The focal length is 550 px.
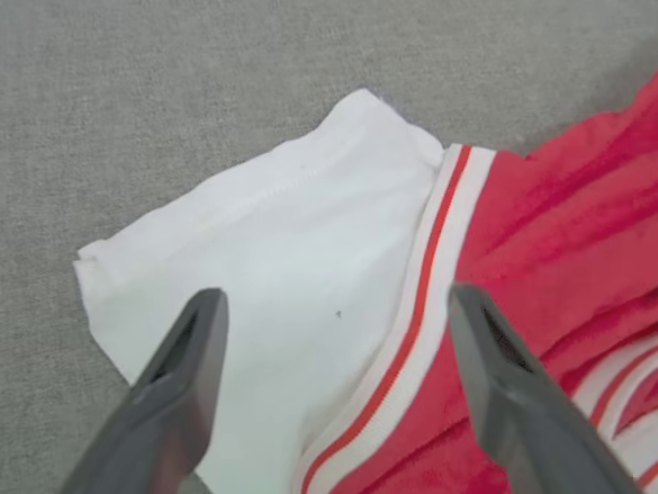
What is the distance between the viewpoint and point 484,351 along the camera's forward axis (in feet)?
0.28

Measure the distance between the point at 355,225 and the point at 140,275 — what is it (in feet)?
0.26

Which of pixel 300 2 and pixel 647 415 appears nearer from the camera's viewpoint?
pixel 647 415

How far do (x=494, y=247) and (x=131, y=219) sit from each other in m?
0.14

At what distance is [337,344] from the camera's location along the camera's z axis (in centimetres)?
19.2

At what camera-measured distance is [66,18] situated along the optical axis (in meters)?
0.26

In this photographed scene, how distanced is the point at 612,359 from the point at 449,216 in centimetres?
7.5

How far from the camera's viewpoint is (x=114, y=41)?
0.822 feet

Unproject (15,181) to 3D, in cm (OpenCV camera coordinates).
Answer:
(-12.0, -2.5, 21.4)

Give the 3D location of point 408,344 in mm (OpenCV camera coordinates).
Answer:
(27, 33, 184)

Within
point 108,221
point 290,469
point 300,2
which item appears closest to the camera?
point 290,469

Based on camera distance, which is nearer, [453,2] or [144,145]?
[144,145]

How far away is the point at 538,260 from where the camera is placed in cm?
19.4

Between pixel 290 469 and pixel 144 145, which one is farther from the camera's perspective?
pixel 144 145

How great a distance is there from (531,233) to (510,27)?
0.425 ft

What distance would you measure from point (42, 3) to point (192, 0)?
2.77 inches

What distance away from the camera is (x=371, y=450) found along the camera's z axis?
16.8 cm

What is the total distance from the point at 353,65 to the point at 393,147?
0.179 feet

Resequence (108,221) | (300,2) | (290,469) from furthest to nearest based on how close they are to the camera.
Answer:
1. (300,2)
2. (108,221)
3. (290,469)

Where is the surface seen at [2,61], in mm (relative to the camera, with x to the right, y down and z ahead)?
(-141, -81, 242)

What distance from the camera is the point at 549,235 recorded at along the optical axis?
0.20m

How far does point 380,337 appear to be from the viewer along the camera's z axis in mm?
194

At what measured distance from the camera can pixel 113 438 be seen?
71mm
